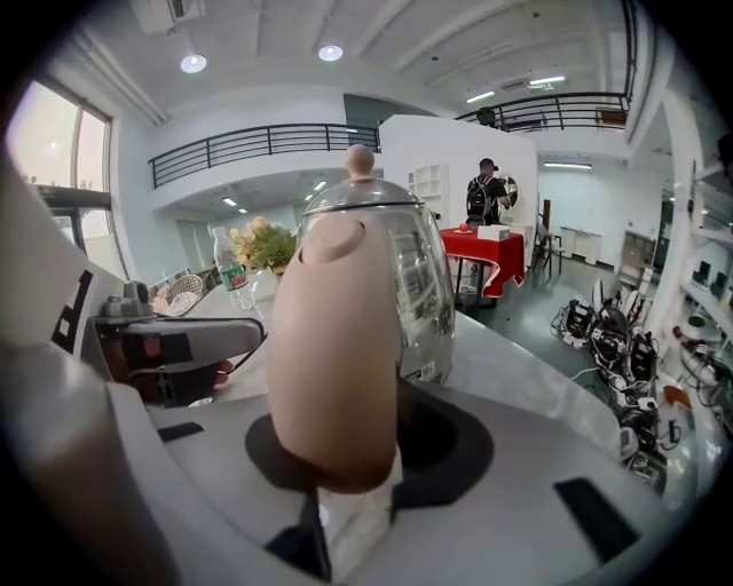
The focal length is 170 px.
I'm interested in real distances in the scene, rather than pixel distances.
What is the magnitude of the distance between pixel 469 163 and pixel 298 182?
13.467 feet

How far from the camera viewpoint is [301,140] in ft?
10.69

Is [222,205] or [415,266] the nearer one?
[415,266]

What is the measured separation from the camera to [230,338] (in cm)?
9.8

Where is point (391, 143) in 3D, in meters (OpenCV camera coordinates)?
(0.540, -3.840, 3.588)

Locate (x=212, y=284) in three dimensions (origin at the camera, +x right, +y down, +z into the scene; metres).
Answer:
(-4.234, -0.245, 3.696)

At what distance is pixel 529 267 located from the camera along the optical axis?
223.2cm

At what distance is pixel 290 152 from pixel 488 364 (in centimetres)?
505.8

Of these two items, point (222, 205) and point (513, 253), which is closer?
point (513, 253)

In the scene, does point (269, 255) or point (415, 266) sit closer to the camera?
point (415, 266)

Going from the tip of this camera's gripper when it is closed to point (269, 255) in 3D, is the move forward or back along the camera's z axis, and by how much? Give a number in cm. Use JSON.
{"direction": "forward", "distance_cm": 27.6}

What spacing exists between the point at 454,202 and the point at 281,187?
4.35 metres

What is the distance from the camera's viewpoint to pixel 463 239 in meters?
1.05

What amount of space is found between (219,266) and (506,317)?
6.857 ft

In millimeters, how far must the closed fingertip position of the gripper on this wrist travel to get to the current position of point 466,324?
238

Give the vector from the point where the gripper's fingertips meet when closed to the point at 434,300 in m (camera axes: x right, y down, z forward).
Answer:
(0.054, -0.048, 0.015)

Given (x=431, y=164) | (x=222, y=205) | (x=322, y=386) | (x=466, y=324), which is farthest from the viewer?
(x=222, y=205)

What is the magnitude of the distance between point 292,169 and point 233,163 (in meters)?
1.43

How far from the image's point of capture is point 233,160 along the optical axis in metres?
2.73

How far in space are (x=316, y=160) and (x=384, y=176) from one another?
182.4 centimetres

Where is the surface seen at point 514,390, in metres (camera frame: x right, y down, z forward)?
(0.167, 0.113, 0.149)

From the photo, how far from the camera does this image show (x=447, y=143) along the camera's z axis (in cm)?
252.3

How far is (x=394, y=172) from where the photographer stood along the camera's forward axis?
3.83 metres

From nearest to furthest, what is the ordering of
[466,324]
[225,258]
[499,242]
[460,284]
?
[466,324] < [225,258] < [499,242] < [460,284]

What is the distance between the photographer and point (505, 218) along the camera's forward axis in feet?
7.27

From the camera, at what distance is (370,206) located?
0.11 meters

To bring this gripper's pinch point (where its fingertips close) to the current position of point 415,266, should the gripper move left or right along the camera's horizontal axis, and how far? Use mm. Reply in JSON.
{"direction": "right", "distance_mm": 38}
